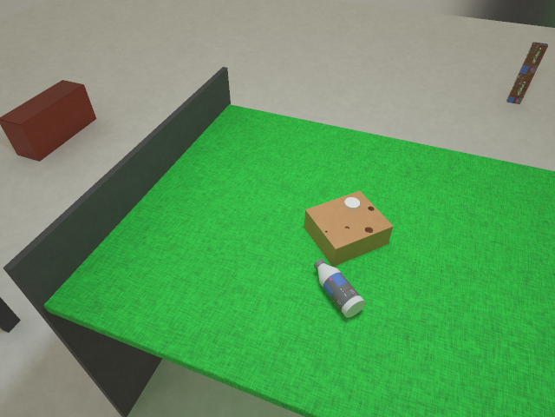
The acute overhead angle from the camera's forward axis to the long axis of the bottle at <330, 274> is 30°.
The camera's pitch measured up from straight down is 46°.
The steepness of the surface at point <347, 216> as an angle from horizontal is 0°.
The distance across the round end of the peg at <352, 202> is 42 mm.
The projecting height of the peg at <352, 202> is 9 mm.
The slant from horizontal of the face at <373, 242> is 90°.
